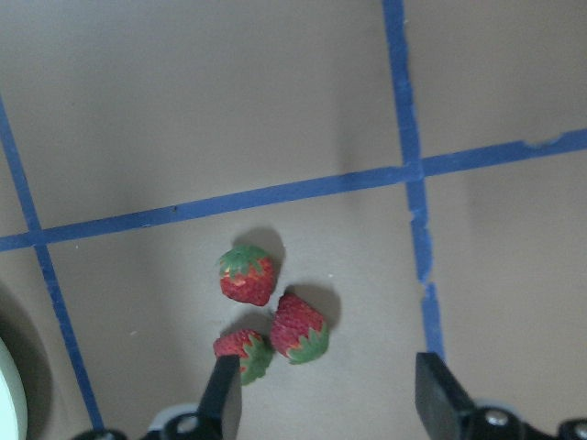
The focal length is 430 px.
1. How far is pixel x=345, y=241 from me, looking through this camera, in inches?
about 9.4 inches
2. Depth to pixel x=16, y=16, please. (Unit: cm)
about 24.5 centimeters
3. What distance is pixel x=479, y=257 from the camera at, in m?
about 0.227 meters
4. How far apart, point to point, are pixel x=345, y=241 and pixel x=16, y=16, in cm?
about 23.1 centimeters
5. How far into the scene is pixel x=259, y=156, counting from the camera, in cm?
about 23.6 centimeters
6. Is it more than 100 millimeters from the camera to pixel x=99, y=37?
yes
